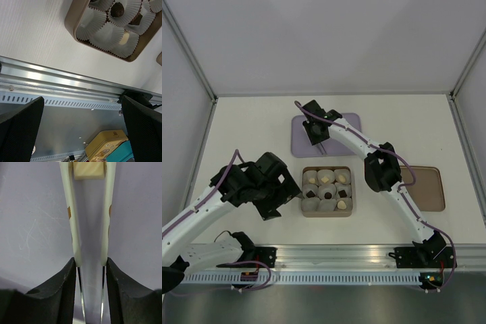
Relative to the camera, the cream chocolate cube at (88, 162) sits at a depth of 12.3 cm.
Relative to the camera, the spot at pixel (46, 248) sits at a depth of 15.9 cm.
In terms of distance to the camera, between the spot at pixel (80, 313) and the spot at pixel (84, 164) the larger belongs to the spot at pixel (80, 313).
